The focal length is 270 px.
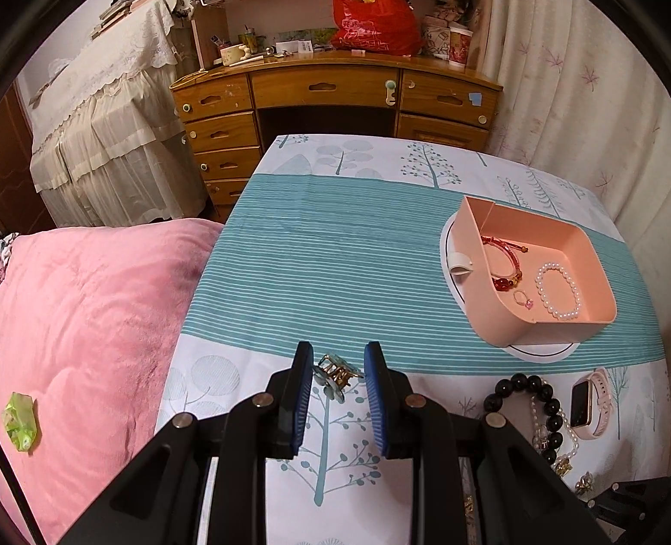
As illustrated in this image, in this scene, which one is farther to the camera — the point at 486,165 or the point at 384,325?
the point at 486,165

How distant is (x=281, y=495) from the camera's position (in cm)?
13.0

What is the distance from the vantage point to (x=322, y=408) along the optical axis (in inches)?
6.64

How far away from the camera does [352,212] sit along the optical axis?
281 mm

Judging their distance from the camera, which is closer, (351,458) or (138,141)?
(351,458)

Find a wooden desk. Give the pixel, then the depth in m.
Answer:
(332,100), 0.748 m

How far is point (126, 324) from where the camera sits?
35.1 cm

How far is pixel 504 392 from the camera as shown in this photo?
15.6cm

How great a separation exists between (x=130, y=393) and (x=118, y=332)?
0.113 metres

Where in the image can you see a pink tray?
[596, 289]

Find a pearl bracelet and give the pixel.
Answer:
(558, 292)

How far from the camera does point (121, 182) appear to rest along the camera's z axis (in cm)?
92.7

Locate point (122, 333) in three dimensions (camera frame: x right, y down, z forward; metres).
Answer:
(-0.369, 0.101, 0.341)

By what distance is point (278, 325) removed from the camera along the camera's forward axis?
0.680 feet

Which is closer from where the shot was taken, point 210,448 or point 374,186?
point 210,448

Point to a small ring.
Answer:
(524, 299)

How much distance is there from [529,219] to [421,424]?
26.3cm

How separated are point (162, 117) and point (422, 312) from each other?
1192 mm

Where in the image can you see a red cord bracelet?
[504,264]

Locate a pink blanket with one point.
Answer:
(86, 328)

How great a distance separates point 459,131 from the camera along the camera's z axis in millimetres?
757

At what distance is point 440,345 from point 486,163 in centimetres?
32.9

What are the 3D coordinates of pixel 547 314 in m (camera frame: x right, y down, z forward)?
(0.210, 0.039, 0.198)
